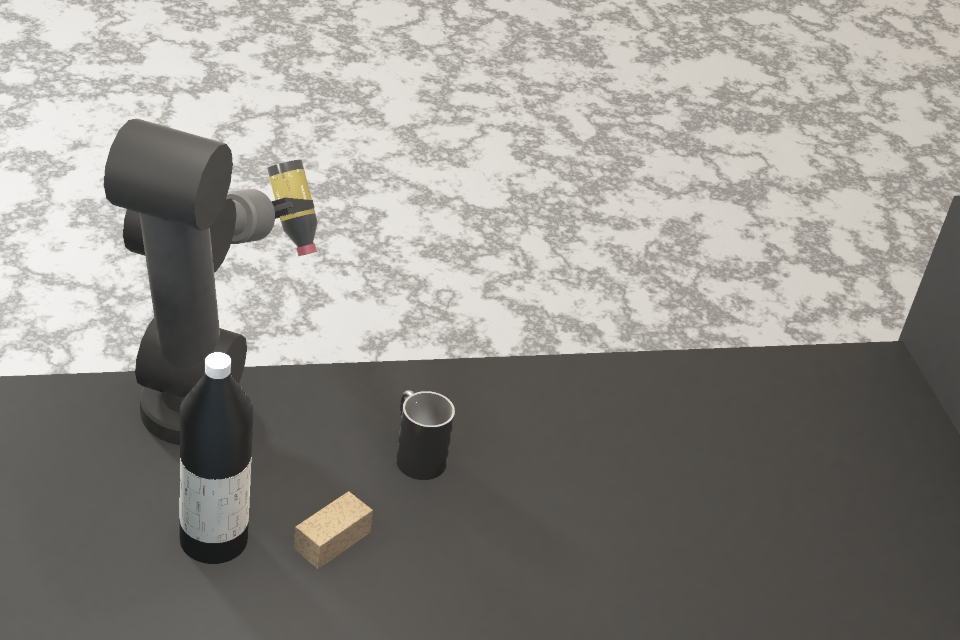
estimated depth of the box seen at [333, 529] (m)	2.02
3D distance between point [724, 129] and the mug seen at [424, 434] (m)	2.74
point [122, 363] camera distance (m)	3.53
front-most of the mug seen at [424, 434], point [175, 177]	point [175, 177]
the bottle seen at [296, 188] z distance from camera (m)	2.41
